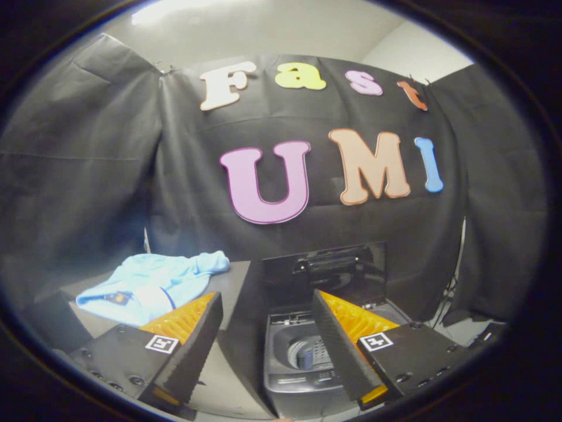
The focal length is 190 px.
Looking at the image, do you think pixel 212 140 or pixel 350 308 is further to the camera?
pixel 212 140

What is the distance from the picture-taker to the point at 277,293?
0.488m

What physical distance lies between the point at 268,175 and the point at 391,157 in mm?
543

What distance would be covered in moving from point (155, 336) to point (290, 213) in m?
0.639

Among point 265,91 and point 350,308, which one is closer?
point 350,308

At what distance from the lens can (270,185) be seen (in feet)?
2.255

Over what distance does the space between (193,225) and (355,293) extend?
0.618 m

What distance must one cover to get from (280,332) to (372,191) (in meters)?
0.657

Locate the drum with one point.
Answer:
(305,351)

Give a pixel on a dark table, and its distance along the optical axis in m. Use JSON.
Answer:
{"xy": [235, 281], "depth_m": 0.346}

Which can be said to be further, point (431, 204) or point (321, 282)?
point (431, 204)

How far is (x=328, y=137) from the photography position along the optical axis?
0.692 m

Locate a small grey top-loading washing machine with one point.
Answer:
[302,375]

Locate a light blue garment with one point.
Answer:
(150,285)

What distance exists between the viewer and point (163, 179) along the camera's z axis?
0.649m

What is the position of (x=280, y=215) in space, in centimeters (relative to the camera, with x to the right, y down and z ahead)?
(-0.3, 2.0, 68.4)

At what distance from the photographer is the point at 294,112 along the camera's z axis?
2.250 ft

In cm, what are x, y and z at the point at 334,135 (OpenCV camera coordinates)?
(21.5, -34.4, 69.1)

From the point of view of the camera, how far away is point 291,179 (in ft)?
2.232

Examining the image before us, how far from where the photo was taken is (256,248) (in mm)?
693

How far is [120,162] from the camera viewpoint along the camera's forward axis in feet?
1.673
